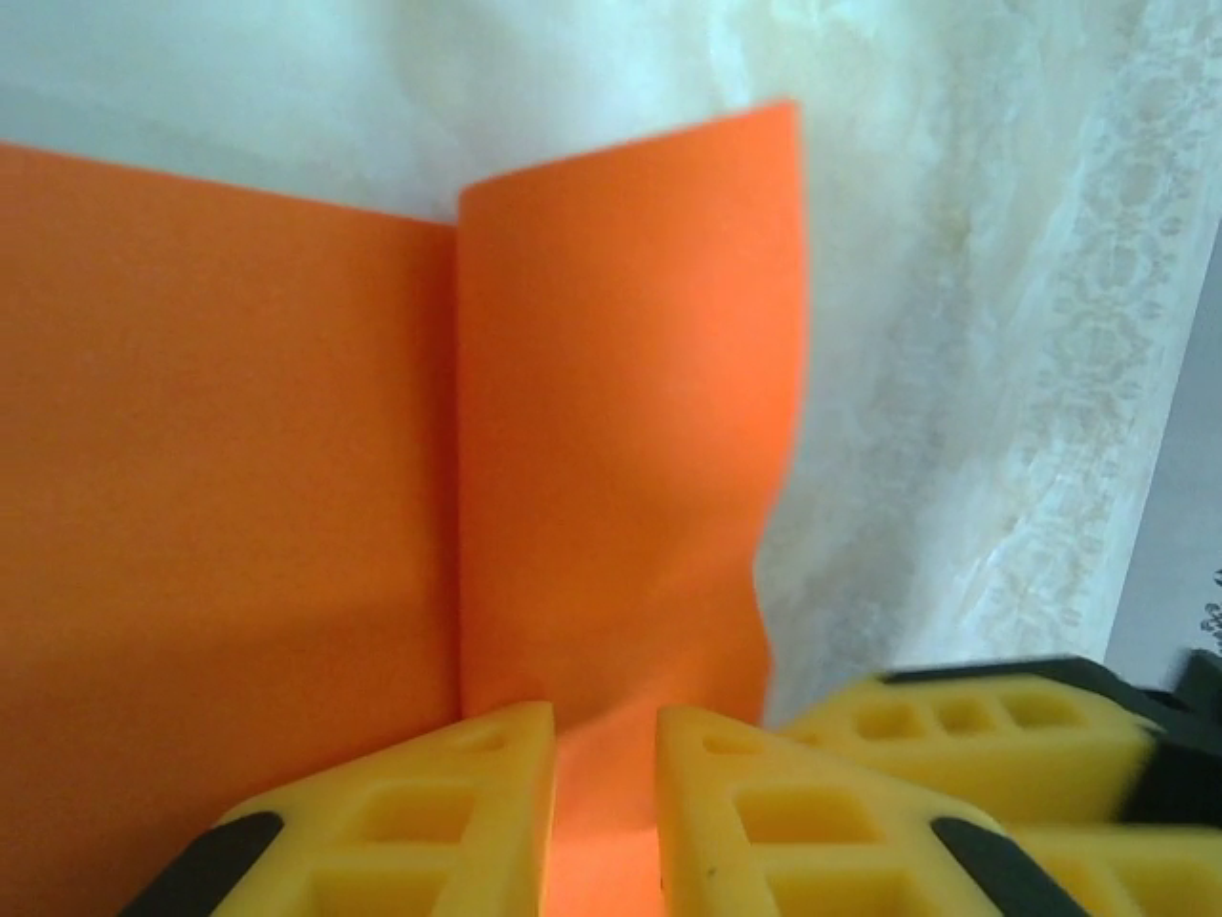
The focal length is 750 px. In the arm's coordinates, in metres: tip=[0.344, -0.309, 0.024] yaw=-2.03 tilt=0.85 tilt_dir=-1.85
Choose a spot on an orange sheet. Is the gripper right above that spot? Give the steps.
Orange sheet: at (243, 478)
Where the gripper would land: (586, 728)
Offset right in the picture ~ -0.035 m
Offset up in the picture ~ 0.041 m
Picture right, in the arm's axes = (cos(yaw), sin(yaw)) = (cos(-2.03), sin(-2.03)) = (-0.443, -0.896)
Picture up, in the arm's axes = (-sin(yaw), cos(yaw)) = (0.896, -0.443)
Move = offset right * picture right + offset up * picture up = -0.035 * (-0.443, -0.896) + 0.041 * (0.896, -0.443) = (0.052, 0.013) m
Target = tip + move = (0.344, -0.309) + (0.052, 0.013) = (0.396, -0.296) m
Distance to move = sqrt(0.052**2 + 0.013**2) = 0.054 m
Lined up (within 0.02 m)? 0.054 >= 0.02, so no
